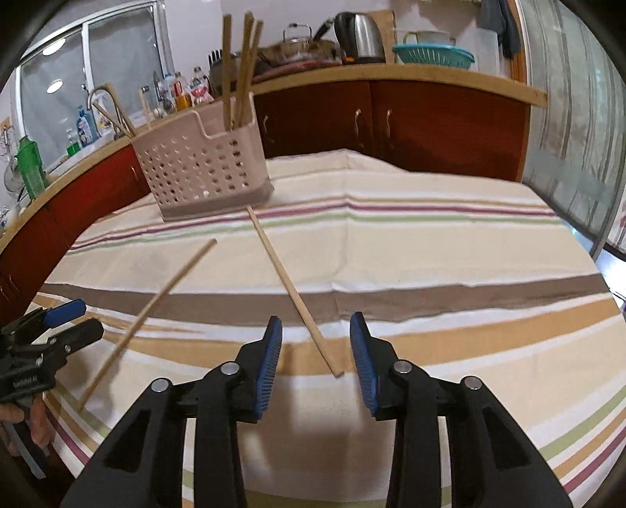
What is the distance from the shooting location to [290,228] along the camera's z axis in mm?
247

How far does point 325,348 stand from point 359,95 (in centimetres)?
58.6

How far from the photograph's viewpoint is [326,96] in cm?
53.0

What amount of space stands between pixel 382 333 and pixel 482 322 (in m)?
0.07

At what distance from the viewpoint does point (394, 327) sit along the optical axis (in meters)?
0.14

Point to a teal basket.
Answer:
[432, 54]

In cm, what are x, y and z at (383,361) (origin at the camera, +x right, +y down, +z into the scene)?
(2.6, 3.7, 8.3)

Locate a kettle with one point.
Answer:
(361, 38)

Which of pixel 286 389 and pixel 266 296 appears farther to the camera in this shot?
pixel 266 296

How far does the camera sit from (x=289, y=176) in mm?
353

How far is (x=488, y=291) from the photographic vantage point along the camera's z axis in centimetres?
15.0

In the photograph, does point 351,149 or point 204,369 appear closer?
point 204,369

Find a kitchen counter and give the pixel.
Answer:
[391, 73]

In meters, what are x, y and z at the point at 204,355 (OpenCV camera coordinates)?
(-0.078, 0.065, 0.149)

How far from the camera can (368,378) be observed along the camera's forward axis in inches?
3.07

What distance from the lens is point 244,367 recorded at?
8.0 centimetres

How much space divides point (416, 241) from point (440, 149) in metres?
0.41

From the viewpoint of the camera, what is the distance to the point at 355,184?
0.30m

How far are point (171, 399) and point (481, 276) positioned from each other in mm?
214
